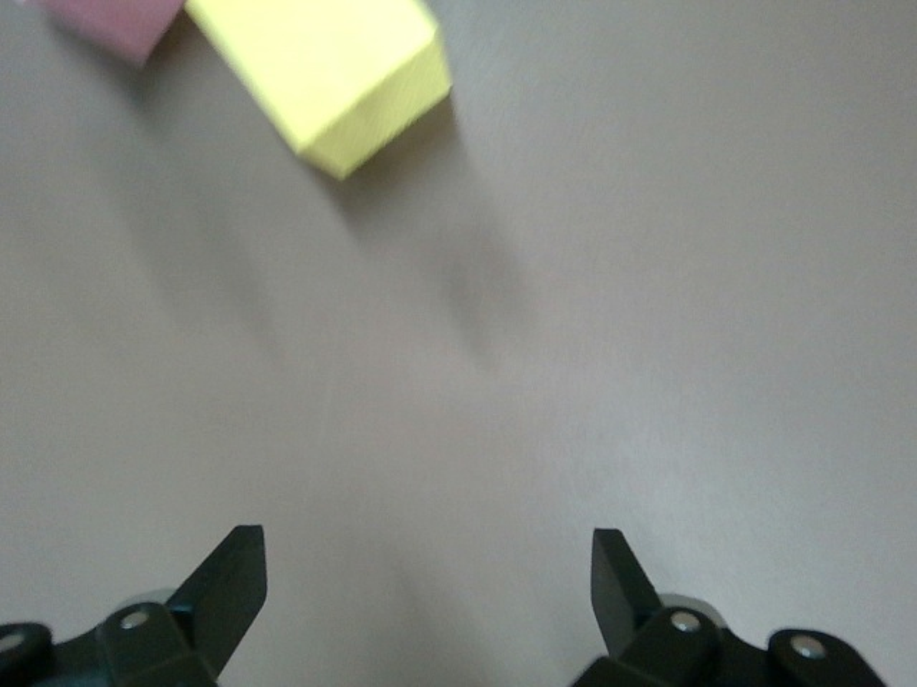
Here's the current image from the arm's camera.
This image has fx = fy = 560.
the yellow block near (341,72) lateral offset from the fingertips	left 3.0cm
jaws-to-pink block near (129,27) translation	left 12.7cm, up 18.8cm, forward 7.9cm
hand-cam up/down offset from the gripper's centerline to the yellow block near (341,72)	up 15.2cm
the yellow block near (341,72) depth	18.3cm
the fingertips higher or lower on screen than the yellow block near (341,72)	lower
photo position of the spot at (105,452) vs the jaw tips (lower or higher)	higher
